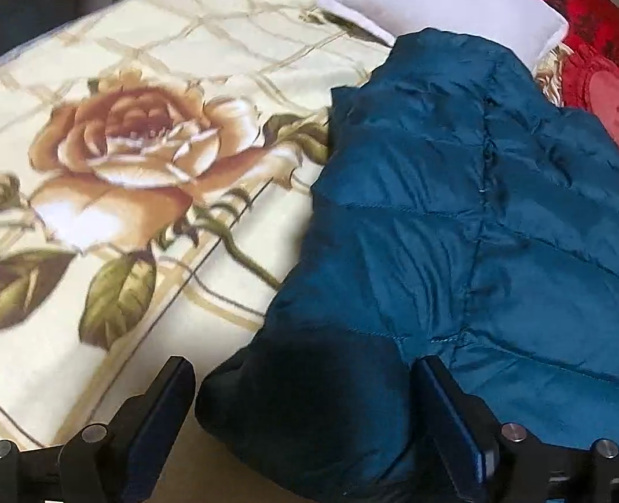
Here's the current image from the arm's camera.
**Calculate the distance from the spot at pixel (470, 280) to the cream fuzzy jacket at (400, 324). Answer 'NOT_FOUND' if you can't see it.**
NOT_FOUND

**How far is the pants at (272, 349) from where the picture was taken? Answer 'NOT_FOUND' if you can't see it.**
NOT_FOUND

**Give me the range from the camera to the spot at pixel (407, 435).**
9.2cm

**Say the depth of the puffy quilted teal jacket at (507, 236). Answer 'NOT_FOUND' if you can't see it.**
14.4cm

